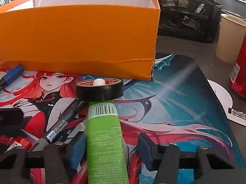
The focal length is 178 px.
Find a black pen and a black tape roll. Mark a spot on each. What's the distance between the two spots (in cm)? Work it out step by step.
Black pen: pixel (64, 117), depth ≈ 18.3 cm
Black tape roll: pixel (99, 89), depth ≈ 17.7 cm
Difference in the image plane ≈ 4.8 cm
Depth difference = 18.3 - 17.7 = 0.6 cm
Straight-line distance = √(difference in the image plane² + depth difference²) = √(4.8² + 0.6²) = 4.8 cm
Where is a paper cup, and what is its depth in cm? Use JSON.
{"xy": [231, 39], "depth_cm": 28.1}
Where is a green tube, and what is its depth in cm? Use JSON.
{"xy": [105, 146], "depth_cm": 12.7}
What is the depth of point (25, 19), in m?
0.20
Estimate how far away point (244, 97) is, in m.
0.22
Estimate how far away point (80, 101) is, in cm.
20.0
